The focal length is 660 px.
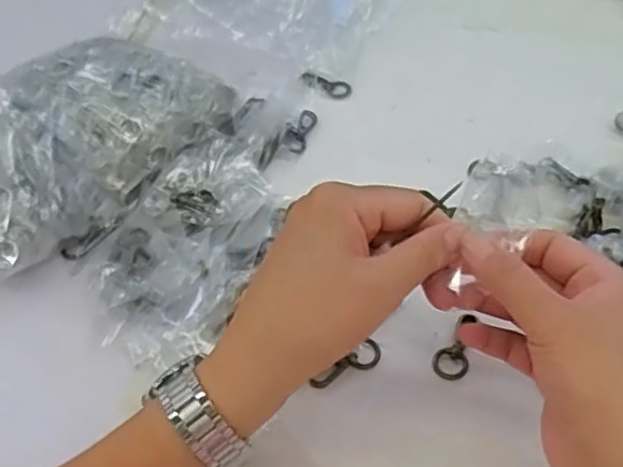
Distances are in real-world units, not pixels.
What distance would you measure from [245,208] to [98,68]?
16.1cm

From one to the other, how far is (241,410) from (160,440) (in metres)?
0.045

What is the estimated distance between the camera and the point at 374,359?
0.425m

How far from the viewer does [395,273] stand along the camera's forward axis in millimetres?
330

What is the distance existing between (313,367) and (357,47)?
1.267ft

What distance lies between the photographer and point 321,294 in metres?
0.316

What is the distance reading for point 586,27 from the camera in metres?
0.642

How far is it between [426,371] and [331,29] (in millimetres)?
351

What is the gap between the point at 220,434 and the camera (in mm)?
313

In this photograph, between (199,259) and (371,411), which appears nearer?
(371,411)

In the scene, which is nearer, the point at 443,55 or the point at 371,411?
the point at 371,411

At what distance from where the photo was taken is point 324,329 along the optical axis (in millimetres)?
318

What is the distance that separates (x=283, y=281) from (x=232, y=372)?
50 mm

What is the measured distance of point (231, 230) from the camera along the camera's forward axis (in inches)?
18.80

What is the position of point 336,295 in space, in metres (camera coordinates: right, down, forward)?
(0.012, 0.030, 0.318)

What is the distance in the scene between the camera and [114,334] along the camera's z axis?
0.449 meters

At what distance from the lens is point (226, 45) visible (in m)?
0.602

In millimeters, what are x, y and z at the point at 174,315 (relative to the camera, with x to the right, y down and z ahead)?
(-90, 55, 434)

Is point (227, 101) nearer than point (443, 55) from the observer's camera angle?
Yes

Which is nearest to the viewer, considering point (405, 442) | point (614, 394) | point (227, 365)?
point (614, 394)

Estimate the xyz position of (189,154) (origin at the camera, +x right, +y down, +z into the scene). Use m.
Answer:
(-0.097, -0.063, 0.530)

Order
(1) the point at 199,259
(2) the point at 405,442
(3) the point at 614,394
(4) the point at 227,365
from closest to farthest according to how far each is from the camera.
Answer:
1. (3) the point at 614,394
2. (4) the point at 227,365
3. (2) the point at 405,442
4. (1) the point at 199,259

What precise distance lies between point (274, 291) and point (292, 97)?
0.304m
